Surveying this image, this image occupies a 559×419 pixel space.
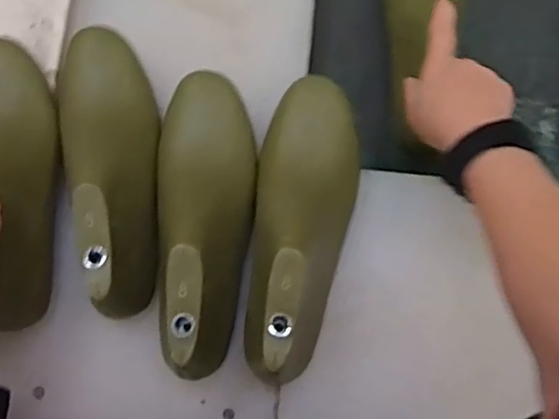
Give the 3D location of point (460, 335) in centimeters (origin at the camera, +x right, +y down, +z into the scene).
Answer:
(14.1, 9.9, 50.5)

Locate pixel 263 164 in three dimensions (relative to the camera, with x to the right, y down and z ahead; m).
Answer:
(-0.013, -0.037, 0.529)

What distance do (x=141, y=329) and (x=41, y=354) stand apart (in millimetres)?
84

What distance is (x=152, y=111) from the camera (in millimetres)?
545

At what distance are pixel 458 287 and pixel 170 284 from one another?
23.3 centimetres

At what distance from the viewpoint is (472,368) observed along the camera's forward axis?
1.620 ft

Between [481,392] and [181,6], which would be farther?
[181,6]

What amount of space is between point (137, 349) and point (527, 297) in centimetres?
30.1

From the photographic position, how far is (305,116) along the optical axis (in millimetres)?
516

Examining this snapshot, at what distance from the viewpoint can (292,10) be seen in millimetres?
605

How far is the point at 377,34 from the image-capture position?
646 millimetres

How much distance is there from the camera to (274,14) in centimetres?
60.3

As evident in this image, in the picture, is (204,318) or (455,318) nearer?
(204,318)

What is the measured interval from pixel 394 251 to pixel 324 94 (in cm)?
14.5

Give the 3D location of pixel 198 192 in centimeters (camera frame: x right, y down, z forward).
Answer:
(-6.2, -1.3, 48.5)

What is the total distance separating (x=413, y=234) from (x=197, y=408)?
229 mm

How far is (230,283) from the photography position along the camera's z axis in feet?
1.629

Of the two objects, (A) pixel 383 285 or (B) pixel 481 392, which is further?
(A) pixel 383 285

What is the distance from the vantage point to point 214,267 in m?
0.467

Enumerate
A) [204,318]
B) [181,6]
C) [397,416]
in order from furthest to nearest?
1. [181,6]
2. [397,416]
3. [204,318]

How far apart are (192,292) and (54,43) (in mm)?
289

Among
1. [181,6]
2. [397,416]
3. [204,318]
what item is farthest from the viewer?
[181,6]

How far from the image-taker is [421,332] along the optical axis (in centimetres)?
51.7
